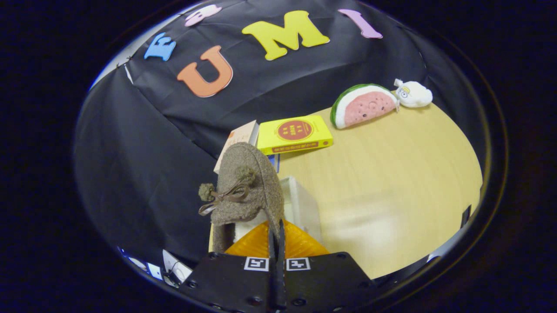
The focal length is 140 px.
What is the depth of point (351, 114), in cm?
43.6
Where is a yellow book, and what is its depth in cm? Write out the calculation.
Position in the image: (294, 134)
Edge pixels: (257, 139), (328, 129)
Span in the image = √((328 - 257)² + (139 - 129)²) = 72 px
Actual span ≈ 26.0 cm
Depth = focal length · actual span / span in the image = 140 · 26.0 / 72 = 50.6 cm
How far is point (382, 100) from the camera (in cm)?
37.8
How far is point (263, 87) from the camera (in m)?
0.641
